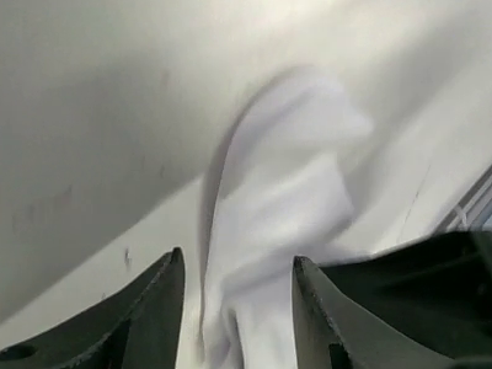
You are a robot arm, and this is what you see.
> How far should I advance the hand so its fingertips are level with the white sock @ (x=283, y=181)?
2.6 inches
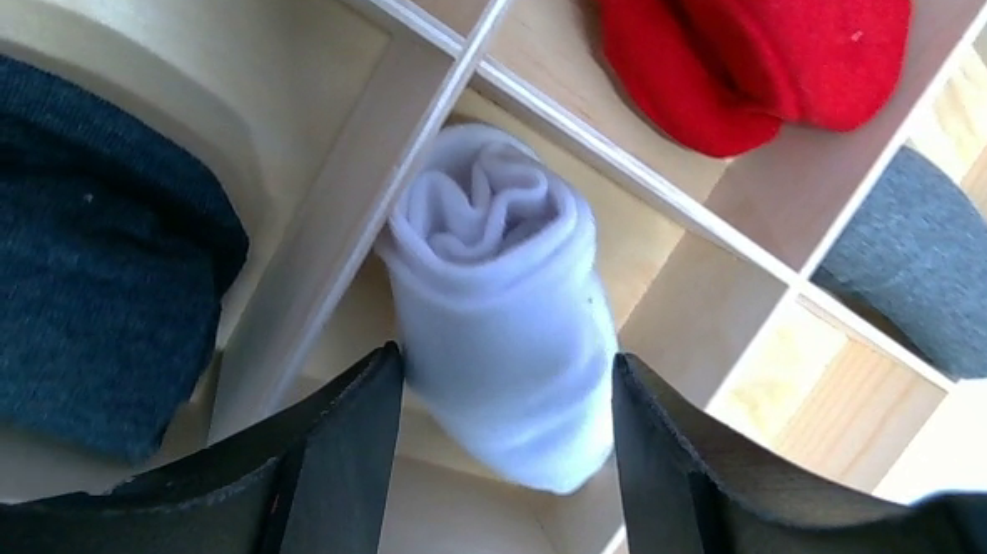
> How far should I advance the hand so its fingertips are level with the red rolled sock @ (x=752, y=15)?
2.1 inches
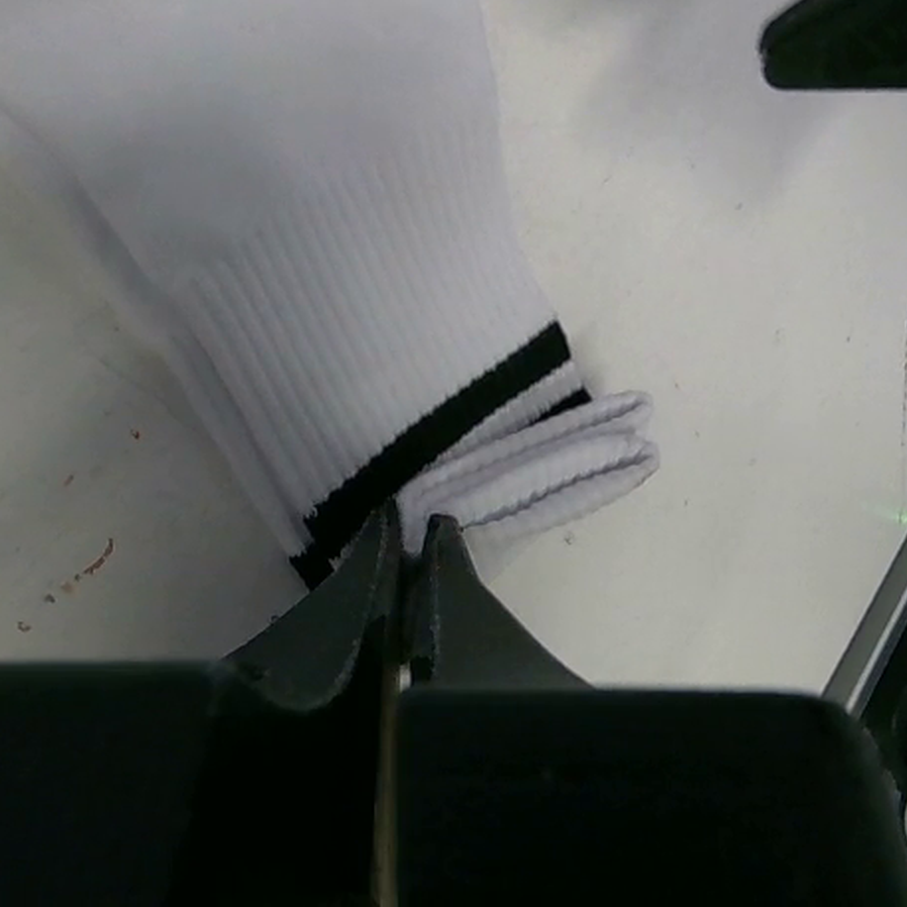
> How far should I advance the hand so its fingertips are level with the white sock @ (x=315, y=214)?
1.6 inches
